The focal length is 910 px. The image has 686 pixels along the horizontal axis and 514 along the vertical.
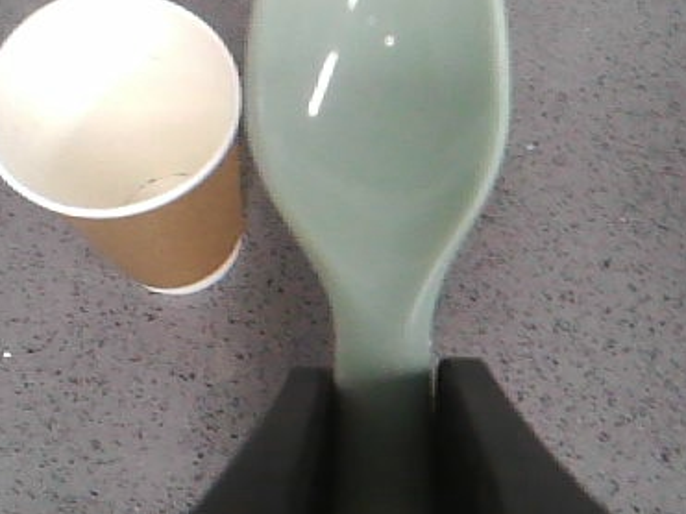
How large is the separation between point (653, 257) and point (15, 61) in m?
0.29

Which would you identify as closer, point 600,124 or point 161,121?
point 161,121

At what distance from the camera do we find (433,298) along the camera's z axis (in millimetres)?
129

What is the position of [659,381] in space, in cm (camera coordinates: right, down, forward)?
(13.9, 5.5, 40.2)

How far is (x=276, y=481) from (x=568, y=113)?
394 mm

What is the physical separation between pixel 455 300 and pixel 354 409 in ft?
0.99

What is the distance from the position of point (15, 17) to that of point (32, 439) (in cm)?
22.2

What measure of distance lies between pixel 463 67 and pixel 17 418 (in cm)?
32.6

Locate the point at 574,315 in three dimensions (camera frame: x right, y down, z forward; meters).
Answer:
(0.105, 0.026, 0.414)

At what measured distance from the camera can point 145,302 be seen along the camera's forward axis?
42.4 cm

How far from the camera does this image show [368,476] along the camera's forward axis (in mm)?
116

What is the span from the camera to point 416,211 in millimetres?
136

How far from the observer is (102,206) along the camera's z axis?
14.73 inches

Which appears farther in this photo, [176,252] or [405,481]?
[176,252]

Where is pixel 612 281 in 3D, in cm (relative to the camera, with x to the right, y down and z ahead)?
(12.5, 1.2, 41.9)

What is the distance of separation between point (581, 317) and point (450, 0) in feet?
0.96

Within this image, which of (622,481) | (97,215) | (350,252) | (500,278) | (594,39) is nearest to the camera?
(350,252)

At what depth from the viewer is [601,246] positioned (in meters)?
0.43

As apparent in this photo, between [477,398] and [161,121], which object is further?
[161,121]

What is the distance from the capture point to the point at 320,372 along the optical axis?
0.11m

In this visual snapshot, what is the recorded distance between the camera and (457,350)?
0.41 m

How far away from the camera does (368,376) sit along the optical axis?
121mm

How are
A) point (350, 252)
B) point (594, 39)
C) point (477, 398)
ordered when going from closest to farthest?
point (477, 398) < point (350, 252) < point (594, 39)
